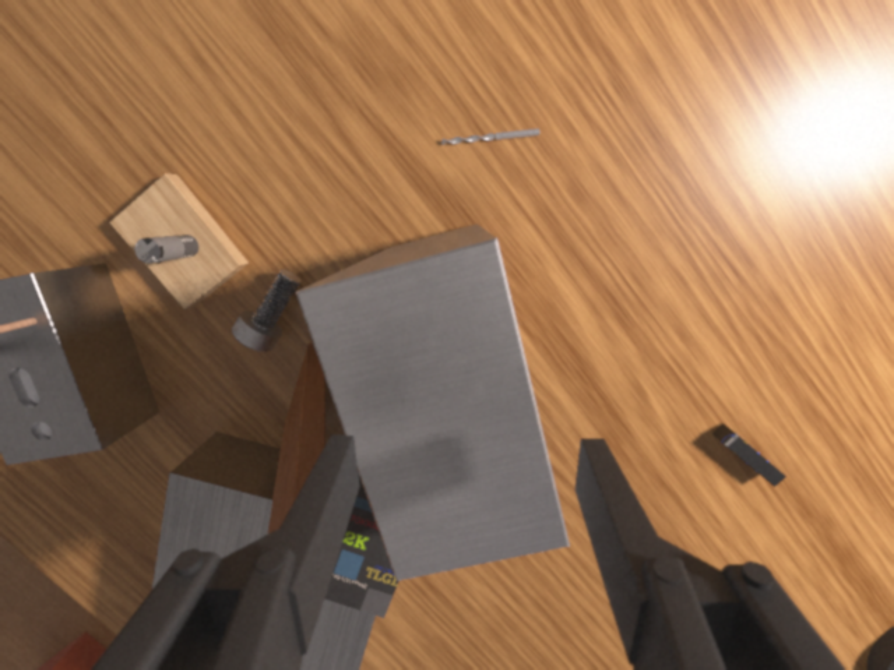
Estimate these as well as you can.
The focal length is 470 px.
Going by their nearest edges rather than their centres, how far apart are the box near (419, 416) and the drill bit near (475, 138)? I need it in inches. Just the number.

2.0

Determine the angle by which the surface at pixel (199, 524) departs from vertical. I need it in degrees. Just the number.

90

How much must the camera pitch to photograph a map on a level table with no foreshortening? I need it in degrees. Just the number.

15

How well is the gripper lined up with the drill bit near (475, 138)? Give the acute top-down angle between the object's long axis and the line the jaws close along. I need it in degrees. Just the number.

5

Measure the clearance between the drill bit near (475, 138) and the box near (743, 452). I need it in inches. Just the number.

9.7

